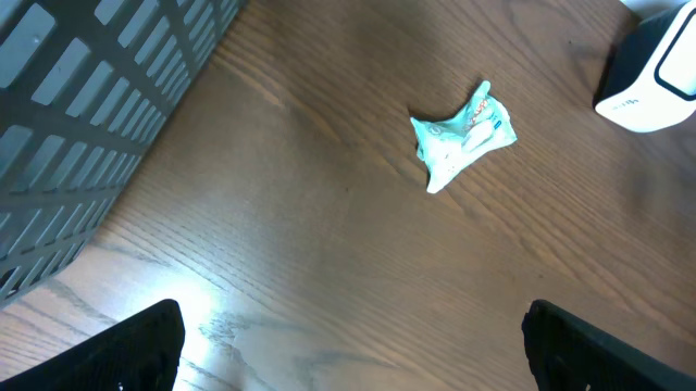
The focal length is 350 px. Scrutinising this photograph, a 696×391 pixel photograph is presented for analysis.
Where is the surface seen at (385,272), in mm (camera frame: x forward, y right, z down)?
(377, 37, 80)

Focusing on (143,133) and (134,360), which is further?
(143,133)

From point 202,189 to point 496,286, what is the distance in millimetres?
337

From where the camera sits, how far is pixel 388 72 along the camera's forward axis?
379 millimetres

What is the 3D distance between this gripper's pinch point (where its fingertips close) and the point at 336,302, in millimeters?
280

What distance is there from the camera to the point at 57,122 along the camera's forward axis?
15.0 cm

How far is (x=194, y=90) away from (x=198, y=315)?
0.214 meters

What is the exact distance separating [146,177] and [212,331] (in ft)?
0.518

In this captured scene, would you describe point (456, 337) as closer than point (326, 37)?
No

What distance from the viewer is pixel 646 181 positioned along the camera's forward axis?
0.462 m

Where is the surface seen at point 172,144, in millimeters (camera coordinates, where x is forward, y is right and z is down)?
(328, -166, -48)

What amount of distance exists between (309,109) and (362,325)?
231 millimetres

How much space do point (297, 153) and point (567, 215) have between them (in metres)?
0.336

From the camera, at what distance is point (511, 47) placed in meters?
0.414

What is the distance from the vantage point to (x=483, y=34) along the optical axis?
0.406 metres

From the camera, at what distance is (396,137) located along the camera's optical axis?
1.247ft

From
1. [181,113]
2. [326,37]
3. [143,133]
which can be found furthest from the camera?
[326,37]

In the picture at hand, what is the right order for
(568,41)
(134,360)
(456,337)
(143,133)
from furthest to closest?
(568,41) → (456,337) → (143,133) → (134,360)

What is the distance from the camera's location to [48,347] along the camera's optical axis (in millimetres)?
305

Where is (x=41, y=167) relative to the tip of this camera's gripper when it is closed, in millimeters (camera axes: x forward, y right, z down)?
(63, -139, -47)

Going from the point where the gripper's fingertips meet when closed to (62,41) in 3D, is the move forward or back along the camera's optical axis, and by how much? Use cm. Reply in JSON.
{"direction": "forward", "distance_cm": 2.9}

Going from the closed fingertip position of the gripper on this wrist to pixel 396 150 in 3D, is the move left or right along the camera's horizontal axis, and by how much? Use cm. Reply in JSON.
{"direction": "right", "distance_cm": 5.0}

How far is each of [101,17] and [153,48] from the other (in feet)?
0.203

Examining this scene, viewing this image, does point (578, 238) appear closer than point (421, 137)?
No

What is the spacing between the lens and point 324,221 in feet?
1.187

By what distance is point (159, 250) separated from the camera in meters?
0.325

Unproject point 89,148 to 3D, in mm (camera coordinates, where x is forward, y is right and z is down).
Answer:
(193, -144, -27)
